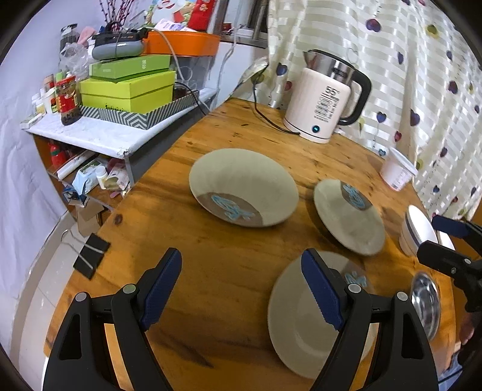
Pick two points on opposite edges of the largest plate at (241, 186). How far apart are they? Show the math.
True size ≈ 14.7 cm
Edges: (191, 170), (296, 205)
Size in the image = √((296 - 191)² + (205 - 170)²) = 111 px
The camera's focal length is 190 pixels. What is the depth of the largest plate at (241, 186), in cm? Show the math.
Depth = focal length · true size / size in the image = 190 · 14.7 / 111 = 25.2 cm
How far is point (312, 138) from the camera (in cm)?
43.1
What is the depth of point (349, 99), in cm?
44.6
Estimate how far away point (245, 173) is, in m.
0.269
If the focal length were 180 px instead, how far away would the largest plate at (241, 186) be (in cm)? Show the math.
Depth = focal length · true size / size in the image = 180 · 14.7 / 111 = 23.8 cm
